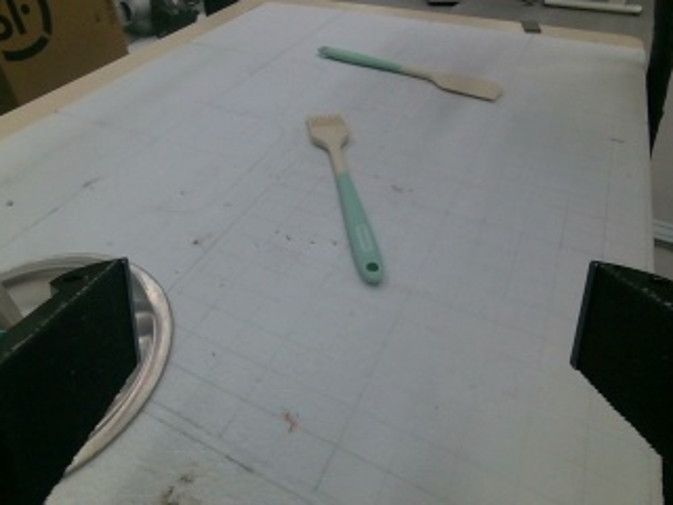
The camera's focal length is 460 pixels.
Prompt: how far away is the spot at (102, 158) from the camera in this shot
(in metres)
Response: about 0.362m

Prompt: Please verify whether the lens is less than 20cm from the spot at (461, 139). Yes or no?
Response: no

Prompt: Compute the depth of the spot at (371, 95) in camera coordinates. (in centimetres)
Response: about 44.4cm

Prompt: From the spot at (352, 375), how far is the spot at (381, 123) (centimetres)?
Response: about 25.4cm

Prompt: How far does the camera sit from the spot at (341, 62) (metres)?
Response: about 0.508m

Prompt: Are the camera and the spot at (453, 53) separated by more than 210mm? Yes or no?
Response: yes

